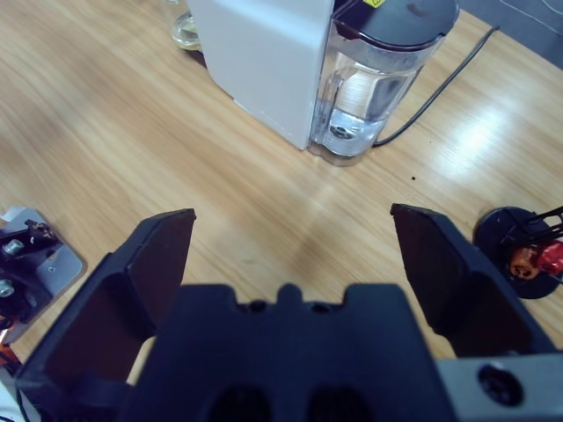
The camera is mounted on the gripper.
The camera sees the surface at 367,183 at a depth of thirty-three centimetres.
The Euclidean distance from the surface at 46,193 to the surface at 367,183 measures thirty-nine centimetres.
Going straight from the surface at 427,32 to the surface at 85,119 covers forty centimetres.
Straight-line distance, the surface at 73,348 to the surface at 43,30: fifty-nine centimetres.
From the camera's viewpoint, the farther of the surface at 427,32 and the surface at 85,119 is the surface at 85,119.
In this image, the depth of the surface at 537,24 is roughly one hundred sixty centimetres.
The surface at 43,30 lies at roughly forty centimetres from the camera.
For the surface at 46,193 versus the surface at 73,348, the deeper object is the surface at 46,193.
